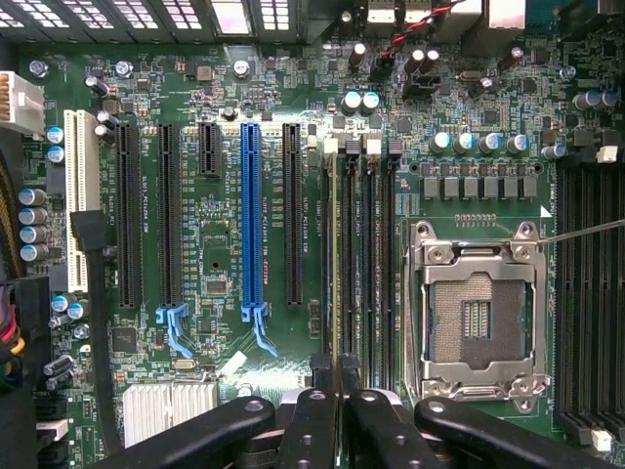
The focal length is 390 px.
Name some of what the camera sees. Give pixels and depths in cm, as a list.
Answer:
- empty processor socket (479, 317): 20.0 cm
- memory slot mid-motherboard (220, 210): 19.6 cm

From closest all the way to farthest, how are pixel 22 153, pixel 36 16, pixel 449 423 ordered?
pixel 449 423, pixel 36 16, pixel 22 153

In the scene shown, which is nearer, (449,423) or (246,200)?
(449,423)

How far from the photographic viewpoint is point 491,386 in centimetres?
19.9

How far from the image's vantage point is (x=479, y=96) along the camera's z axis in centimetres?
20.0

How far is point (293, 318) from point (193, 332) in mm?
52

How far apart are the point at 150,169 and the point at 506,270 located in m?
0.19

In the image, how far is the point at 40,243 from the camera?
7.47 inches

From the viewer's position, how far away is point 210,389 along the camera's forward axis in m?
0.19

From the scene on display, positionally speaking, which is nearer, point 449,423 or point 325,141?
point 449,423

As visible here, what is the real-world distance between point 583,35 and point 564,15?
0.57 inches

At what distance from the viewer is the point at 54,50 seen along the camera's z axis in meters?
0.19

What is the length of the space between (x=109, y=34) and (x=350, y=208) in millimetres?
143

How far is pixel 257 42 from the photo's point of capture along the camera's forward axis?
7.59 inches

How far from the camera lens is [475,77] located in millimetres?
196

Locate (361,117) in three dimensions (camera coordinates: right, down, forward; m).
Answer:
(0.026, -0.062, 0.197)

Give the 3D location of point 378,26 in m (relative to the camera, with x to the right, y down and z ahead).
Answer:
(0.032, -0.103, 0.185)

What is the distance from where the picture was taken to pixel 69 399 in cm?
19.5
